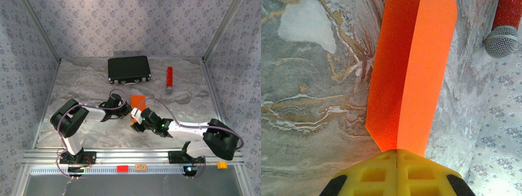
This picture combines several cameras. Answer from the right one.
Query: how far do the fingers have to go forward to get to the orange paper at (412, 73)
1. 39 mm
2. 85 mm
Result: 1.
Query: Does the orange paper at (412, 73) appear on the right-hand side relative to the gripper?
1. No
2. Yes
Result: 2.
